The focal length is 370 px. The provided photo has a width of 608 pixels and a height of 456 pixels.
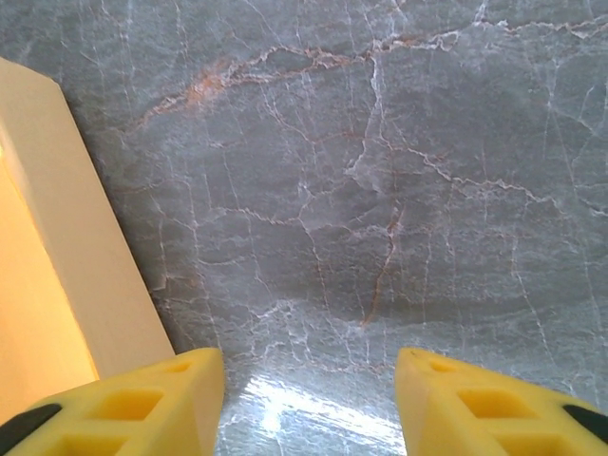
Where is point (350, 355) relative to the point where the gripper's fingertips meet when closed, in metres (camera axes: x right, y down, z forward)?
(0.014, 0.011, 0.037)

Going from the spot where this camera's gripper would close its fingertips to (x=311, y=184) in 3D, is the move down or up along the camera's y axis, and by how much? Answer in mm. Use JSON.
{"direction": "up", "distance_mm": 49}

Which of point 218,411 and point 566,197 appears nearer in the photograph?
point 218,411

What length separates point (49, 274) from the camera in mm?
104

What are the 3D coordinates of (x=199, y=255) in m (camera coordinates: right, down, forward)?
(-0.041, 0.011, 0.140)

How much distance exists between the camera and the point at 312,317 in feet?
0.435

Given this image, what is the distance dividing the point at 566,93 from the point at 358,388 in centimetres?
11.7

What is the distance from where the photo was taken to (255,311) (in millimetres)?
137

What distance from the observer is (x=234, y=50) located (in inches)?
5.25

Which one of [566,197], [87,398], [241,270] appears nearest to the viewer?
[87,398]

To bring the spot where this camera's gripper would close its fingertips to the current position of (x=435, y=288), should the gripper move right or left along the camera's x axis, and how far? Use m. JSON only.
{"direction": "right", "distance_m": 0.042}

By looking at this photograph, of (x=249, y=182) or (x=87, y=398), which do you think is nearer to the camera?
(x=87, y=398)

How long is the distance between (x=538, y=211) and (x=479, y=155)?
25 mm

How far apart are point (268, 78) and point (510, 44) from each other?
0.260ft

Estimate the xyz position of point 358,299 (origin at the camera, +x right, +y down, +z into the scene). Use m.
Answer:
(0.018, 0.026, 0.129)

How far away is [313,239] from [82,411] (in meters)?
0.084

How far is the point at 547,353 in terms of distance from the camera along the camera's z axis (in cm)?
11.7

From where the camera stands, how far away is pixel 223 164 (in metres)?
0.136

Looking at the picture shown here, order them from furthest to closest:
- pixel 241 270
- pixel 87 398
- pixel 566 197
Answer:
pixel 241 270, pixel 566 197, pixel 87 398

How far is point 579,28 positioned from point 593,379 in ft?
0.355

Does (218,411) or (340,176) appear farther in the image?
(340,176)

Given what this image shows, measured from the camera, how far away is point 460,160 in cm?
12.0

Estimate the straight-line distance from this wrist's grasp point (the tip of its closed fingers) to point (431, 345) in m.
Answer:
0.052

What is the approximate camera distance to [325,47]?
0.127m

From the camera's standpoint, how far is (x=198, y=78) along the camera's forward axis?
13.7 centimetres

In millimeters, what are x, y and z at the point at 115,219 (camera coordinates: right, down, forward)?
(-74, -2, 142)
